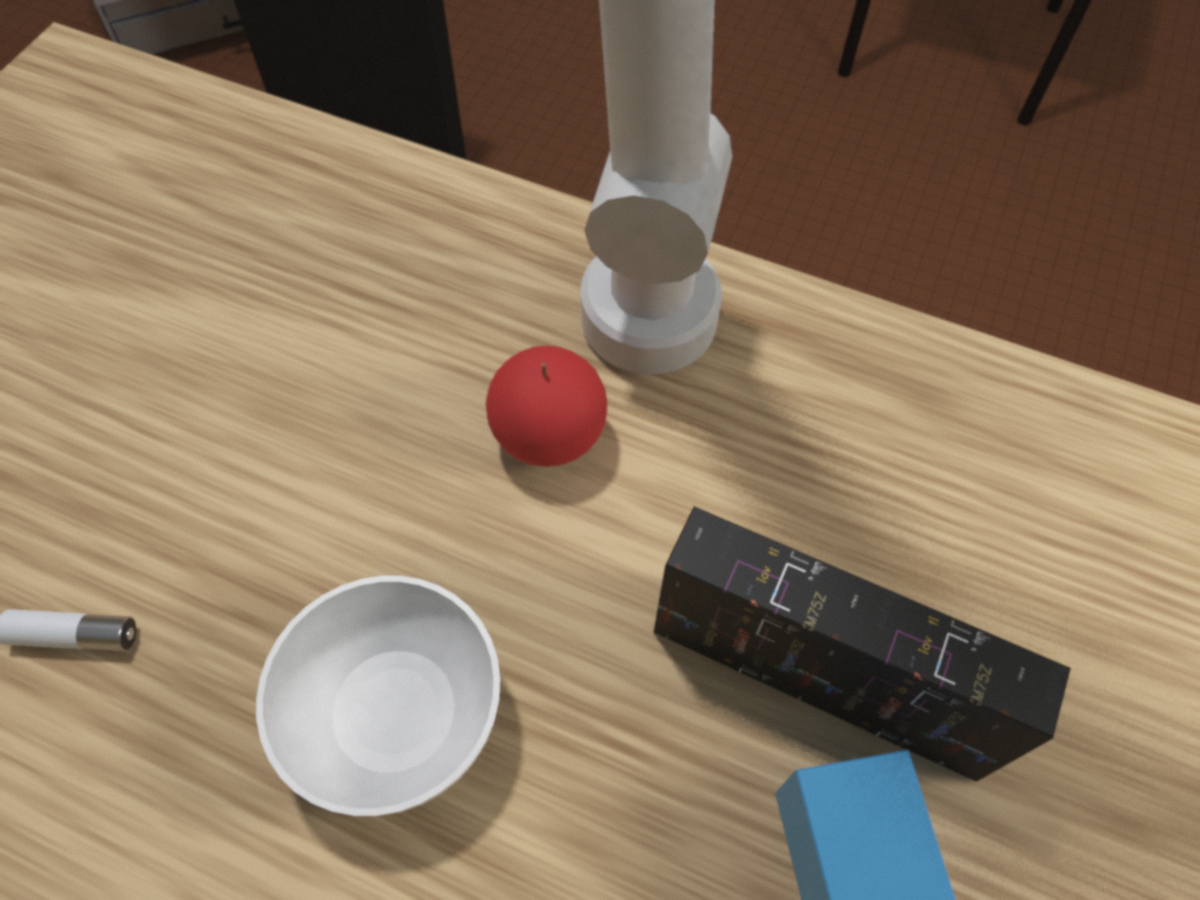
<question>farther from camera: the box at (857, 649) or the bowl at (378, 696)? Return JSON.</question>
<answer>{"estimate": "bowl"}</answer>
<question>I'm trying to figure out how much farther back the battery at (67, 630) is than the spot at pixel (890, 639). Any idea in centimetres? Return JSON.</question>
<answer>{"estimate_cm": 7.8}</answer>
<question>Where along the depth axis is the spot at pixel (1121, 547), counting from the camera in centimetres? Return JSON.</question>
<answer>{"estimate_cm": 55.6}</answer>
<question>which is nearer, the spot at pixel (201, 220) or the spot at pixel (81, 881)
Return JSON.</question>
<answer>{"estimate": "spot at pixel (81, 881)"}</answer>
